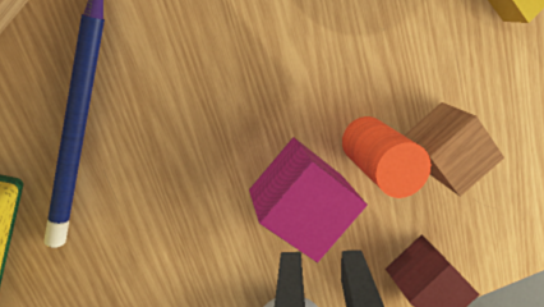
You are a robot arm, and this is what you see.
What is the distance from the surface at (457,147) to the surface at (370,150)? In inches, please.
About 1.9 inches
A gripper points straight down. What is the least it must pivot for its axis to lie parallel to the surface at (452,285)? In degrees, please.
About 90 degrees
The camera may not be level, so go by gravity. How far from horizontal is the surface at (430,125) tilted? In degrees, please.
About 90 degrees
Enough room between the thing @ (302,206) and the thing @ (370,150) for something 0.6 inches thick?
No
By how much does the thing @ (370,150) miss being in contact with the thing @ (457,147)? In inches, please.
About 0.3 inches
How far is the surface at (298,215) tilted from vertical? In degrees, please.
About 90 degrees
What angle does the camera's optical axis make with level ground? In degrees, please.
About 67 degrees
